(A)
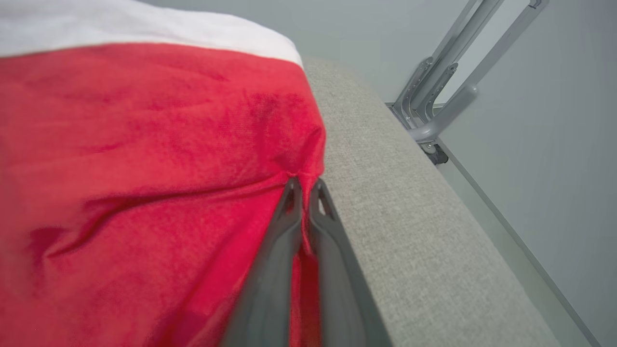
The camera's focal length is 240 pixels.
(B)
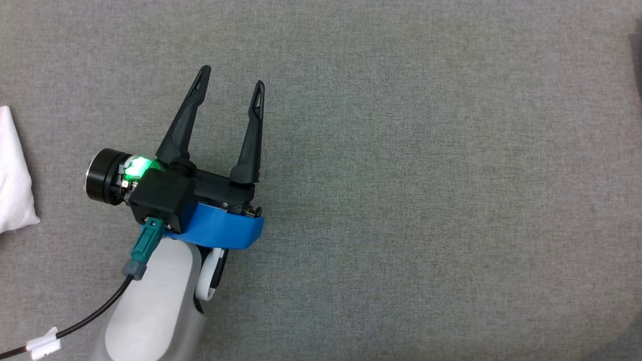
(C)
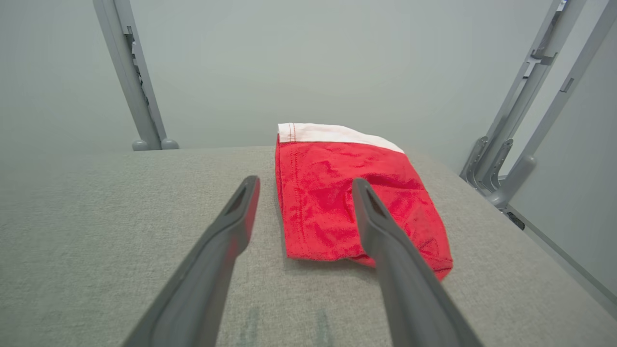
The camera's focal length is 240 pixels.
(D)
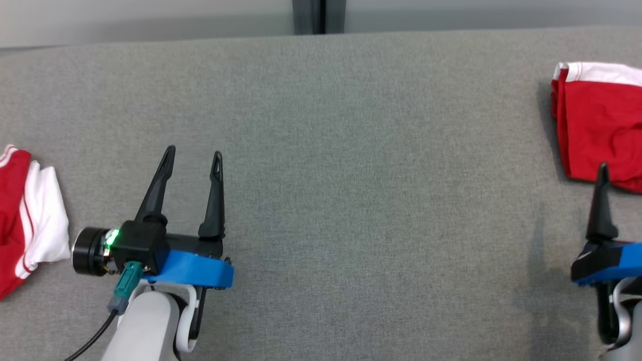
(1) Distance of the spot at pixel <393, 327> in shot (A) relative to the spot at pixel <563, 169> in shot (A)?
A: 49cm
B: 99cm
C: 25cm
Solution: A
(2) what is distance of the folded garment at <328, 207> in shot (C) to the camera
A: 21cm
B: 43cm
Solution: A
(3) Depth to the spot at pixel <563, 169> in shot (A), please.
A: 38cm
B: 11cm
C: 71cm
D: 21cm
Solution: A
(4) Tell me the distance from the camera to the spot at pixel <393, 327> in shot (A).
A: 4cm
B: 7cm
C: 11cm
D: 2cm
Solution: C
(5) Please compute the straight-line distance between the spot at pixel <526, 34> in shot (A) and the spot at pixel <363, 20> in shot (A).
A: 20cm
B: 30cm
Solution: B
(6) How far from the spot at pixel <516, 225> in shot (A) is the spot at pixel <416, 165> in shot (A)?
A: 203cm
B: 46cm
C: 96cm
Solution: B
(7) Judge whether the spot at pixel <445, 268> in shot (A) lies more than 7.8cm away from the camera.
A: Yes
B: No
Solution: A
